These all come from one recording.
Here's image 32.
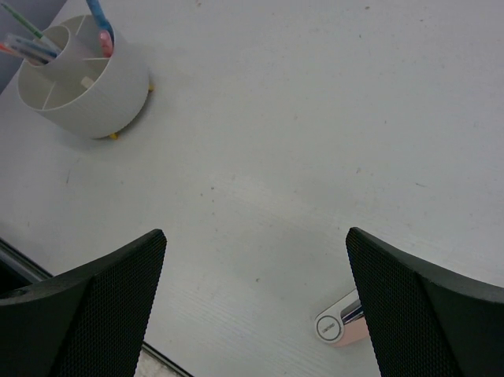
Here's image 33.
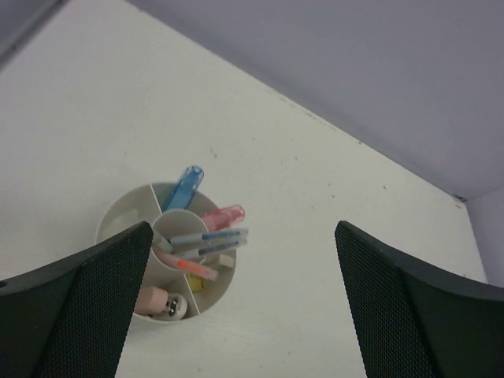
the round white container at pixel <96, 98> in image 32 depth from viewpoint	37.0 cm.
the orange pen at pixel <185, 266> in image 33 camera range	28.5 cm.
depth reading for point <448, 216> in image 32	29.8 cm.
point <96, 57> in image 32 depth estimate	38.8 cm.
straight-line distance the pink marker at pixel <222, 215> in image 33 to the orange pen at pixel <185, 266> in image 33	8.5 cm.
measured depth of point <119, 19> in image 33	53.8 cm.
